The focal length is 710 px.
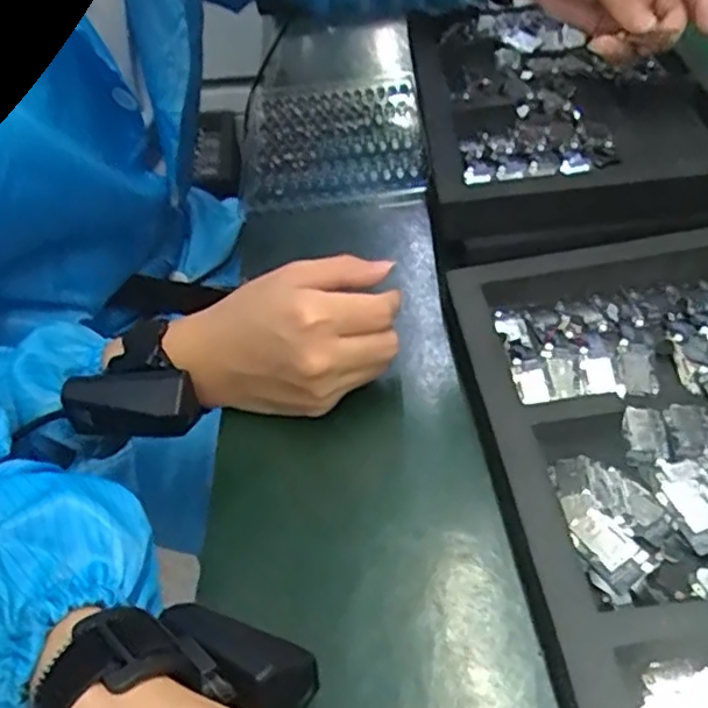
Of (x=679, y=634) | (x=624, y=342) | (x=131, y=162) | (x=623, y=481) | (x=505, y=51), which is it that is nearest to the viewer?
(x=679, y=634)

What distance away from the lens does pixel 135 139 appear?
1.723ft

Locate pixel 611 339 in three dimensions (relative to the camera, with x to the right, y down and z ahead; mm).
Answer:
(155, -9, 425)

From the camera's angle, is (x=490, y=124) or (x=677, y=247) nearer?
(x=677, y=247)

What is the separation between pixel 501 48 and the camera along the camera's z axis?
64.1cm

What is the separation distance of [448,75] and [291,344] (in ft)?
1.157

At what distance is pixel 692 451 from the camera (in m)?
0.367

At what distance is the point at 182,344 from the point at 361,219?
20.9cm

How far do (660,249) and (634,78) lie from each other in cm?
20.1

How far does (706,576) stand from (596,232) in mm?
227

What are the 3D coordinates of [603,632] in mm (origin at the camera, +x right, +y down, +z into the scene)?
(102, 114, 290)

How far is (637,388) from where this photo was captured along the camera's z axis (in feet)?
1.322

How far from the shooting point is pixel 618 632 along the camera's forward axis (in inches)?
11.38

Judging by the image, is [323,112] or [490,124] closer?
[490,124]

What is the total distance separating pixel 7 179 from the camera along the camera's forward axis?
432 mm

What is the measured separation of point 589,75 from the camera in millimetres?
591

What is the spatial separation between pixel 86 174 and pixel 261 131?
0.735 ft

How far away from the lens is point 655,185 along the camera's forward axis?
45.6cm

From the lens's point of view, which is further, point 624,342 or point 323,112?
point 323,112

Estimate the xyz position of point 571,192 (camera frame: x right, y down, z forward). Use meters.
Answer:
(0.145, -0.108, 0.473)

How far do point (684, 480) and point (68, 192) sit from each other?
419 mm

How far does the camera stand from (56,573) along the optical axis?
10.75 inches

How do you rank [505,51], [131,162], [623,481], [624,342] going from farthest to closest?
[505,51]
[131,162]
[624,342]
[623,481]
